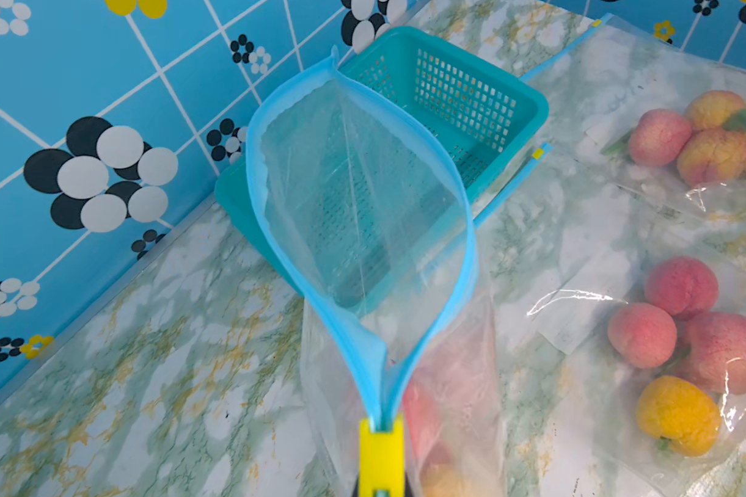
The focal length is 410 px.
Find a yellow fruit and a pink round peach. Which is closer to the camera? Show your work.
Yellow fruit: pixel (679, 414), depth ≈ 36.4 cm
Pink round peach: pixel (662, 132), depth ≈ 49.5 cm
Depths: 36.4 < 49.5
Closer to the camera: yellow fruit
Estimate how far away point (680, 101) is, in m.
0.57
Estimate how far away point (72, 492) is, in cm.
48.1
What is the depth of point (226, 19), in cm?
54.7
